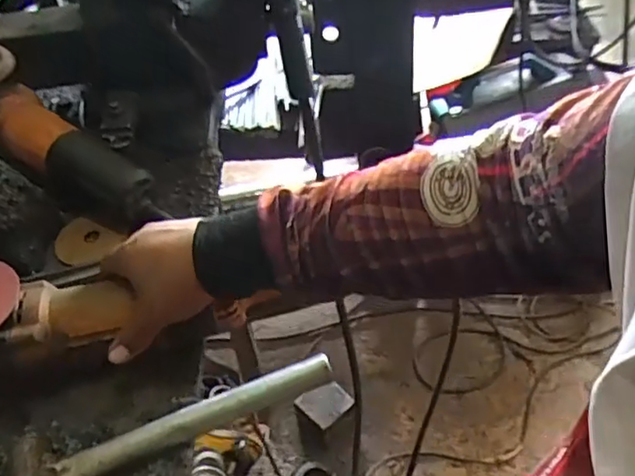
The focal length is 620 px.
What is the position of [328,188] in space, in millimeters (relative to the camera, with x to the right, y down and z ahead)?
(7, -33, 415)

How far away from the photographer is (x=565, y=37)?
5.246ft

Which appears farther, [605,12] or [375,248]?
[605,12]

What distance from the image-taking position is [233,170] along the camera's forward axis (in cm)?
210.2

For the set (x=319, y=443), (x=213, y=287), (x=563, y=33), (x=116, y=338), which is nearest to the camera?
(x=213, y=287)

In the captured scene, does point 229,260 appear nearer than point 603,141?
No

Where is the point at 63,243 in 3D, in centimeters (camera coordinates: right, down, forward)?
(-26.1, 0.6, 64.3)

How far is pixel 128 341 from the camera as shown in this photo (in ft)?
1.579

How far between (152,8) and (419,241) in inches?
16.58

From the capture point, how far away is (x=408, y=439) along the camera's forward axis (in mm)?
1391

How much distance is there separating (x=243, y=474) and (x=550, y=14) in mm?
1294

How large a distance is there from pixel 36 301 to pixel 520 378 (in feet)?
3.983

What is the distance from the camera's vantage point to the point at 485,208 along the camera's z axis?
0.367 metres

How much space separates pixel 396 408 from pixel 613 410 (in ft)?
4.124

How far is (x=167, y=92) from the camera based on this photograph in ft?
2.293

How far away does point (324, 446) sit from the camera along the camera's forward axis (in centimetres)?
133.0

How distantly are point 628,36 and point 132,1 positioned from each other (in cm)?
127.2

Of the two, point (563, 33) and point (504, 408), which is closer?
point (504, 408)

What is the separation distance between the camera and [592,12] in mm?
1653

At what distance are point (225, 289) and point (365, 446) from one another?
1.024 meters

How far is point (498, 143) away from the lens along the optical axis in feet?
1.201

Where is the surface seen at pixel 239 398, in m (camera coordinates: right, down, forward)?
(-0.059, 0.122, 0.472)

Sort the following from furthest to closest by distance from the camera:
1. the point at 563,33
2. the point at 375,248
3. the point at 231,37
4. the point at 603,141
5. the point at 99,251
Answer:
the point at 563,33 → the point at 231,37 → the point at 99,251 → the point at 375,248 → the point at 603,141
